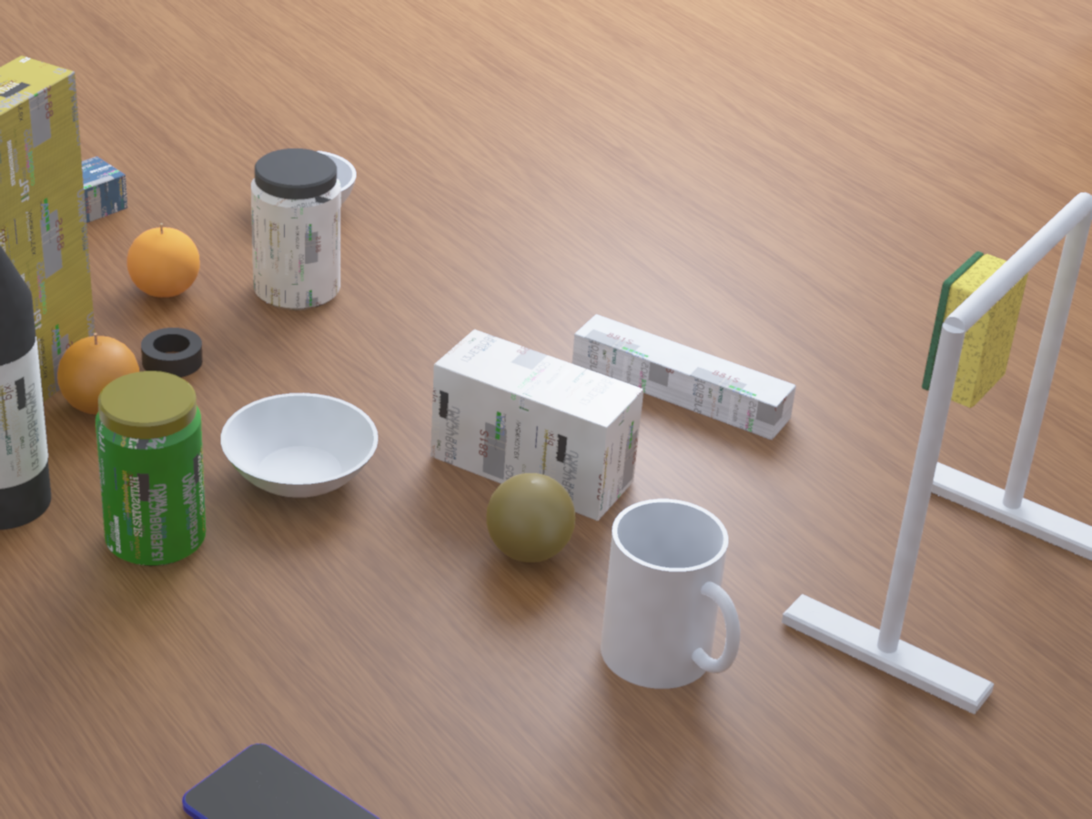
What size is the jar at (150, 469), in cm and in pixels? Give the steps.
Real size ≈ 14.7 cm
Edge pixels: (146, 371), (154, 565)
Size in pixels = sqrt((154 - 146)^2 + (565 - 371)^2) = 194 px
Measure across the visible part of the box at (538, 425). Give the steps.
Real size ≈ 17.4 cm
Edge pixels: (433, 388), (635, 460)
Size in pixels = sqrt((635 - 433)^2 + (460 - 388)^2) = 214 px
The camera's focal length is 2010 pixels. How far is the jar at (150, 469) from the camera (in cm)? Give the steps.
Distance from the camera = focal length * real size / size in pixels = 2010 * 14.7 / 194 = 152.3 cm
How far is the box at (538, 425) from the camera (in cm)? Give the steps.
Distance from the camera = focal length * real size / size in pixels = 2010 * 17.4 / 214 = 163.4 cm
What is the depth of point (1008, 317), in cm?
142.5
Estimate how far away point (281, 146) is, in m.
2.11
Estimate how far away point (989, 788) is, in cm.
139.3
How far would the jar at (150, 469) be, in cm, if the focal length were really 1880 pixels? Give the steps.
Distance from the camera = focal length * real size / size in pixels = 1880 * 14.7 / 194 = 142.5 cm
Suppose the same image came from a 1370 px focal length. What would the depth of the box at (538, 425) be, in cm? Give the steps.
Distance from the camera = focal length * real size / size in pixels = 1370 * 17.4 / 214 = 111.4 cm
